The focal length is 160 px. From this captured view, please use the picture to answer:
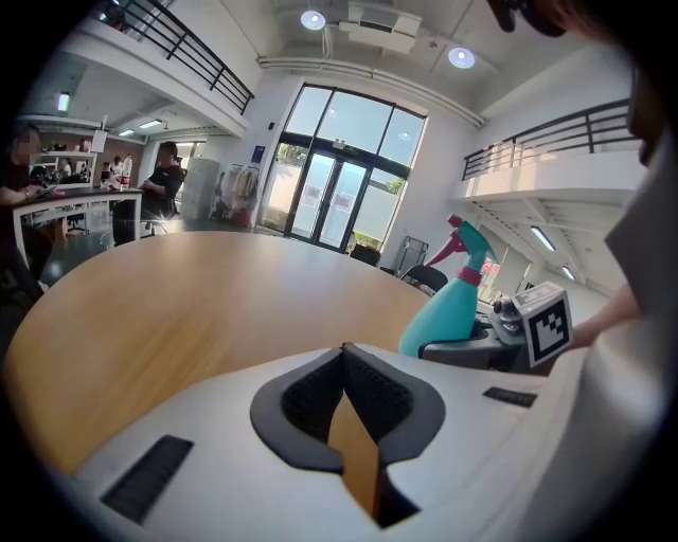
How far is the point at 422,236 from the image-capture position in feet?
11.375

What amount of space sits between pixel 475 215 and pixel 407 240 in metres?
1.991

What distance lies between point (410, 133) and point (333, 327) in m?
4.649

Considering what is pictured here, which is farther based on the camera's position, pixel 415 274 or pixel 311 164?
pixel 311 164

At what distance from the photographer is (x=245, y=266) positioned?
32.1 cm

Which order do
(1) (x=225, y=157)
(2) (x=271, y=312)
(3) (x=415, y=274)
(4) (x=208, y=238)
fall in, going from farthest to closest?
(1) (x=225, y=157)
(3) (x=415, y=274)
(4) (x=208, y=238)
(2) (x=271, y=312)

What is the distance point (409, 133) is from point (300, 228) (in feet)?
11.764

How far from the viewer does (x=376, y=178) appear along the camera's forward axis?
11.198ft

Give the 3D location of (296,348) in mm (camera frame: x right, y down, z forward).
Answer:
(-56, 98, 181)

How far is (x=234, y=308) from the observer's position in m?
0.201

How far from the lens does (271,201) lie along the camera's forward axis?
3.730 m

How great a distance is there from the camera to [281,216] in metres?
3.843

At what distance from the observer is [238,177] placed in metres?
2.898

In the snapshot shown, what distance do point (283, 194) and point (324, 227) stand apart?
134.8 centimetres

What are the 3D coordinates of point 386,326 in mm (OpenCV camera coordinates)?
(87, 111, 294)

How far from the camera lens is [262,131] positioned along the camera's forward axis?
288.0cm

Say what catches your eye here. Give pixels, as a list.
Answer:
- bottle (451, 308)

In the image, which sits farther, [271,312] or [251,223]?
[251,223]
